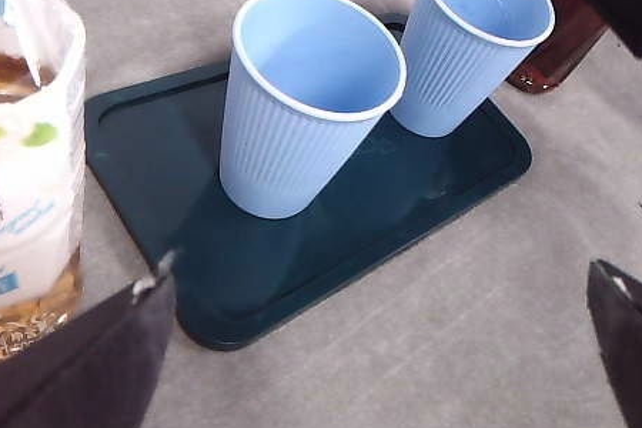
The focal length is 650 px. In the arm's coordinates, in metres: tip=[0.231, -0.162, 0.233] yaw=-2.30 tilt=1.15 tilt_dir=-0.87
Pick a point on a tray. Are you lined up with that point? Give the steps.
Tray: pixel (250, 273)
Spot straight below the gripper: below the picture
Error right in the picture ≈ -0.012 m
Error up in the picture ≈ 0.118 m
Picture right, in the arm's axes = (cos(yaw), sin(yaw)) = (cos(-2.30), sin(-2.30)) = (-0.666, -0.746)
Picture up, in the arm's axes = (-sin(yaw), cos(yaw)) = (0.746, -0.666)
Move = error right × picture right + error up × picture up = -0.012 × (-0.666, -0.746) + 0.118 × (0.746, -0.666) = (0.096, -0.070) m
Target = tip + move = (0.231, -0.162) + (0.096, -0.070) = (0.327, -0.232) m
Length of the move = √(0.096² + (-0.070)²) = 0.119 m
Lined up (within 0.02 m)? 0.119 ≥ 0.02, so no
